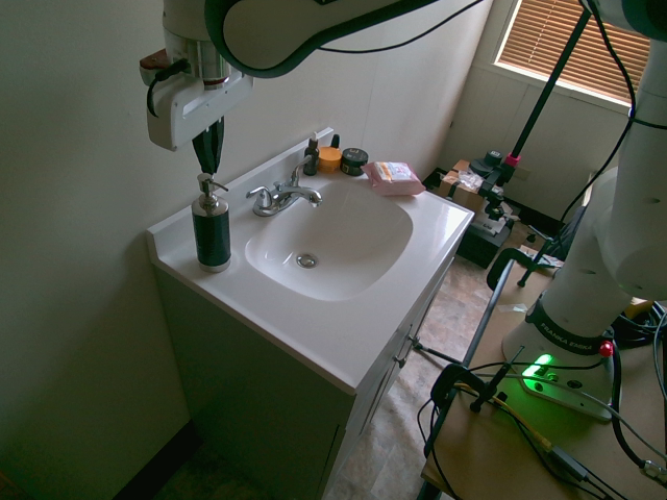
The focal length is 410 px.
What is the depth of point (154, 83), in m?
0.471
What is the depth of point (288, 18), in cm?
38.0
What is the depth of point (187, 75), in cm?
51.3
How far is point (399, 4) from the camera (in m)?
0.383
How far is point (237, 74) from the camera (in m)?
0.595
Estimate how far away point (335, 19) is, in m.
0.387
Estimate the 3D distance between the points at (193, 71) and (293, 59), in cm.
16.3
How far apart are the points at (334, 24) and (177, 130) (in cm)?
24.5
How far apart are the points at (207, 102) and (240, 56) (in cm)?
17.0
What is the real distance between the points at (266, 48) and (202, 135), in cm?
23.2
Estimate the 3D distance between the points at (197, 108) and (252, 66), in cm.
16.1
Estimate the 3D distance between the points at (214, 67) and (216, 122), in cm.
11.2
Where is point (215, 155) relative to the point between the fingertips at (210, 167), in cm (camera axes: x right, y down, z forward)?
1.2, -1.6, -1.2
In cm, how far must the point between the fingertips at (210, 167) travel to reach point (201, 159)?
3.1
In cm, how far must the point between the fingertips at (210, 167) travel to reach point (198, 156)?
3.6
